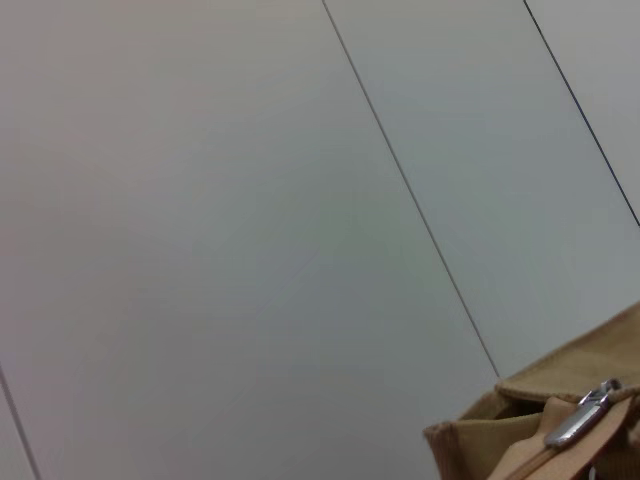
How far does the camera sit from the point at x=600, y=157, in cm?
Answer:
80.5 centimetres
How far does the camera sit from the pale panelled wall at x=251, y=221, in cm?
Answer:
47.6 centimetres
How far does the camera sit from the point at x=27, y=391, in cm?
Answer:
35.7 centimetres
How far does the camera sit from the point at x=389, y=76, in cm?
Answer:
62.8 centimetres
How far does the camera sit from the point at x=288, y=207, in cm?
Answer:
50.1 centimetres
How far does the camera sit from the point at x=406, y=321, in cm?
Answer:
53.6 centimetres
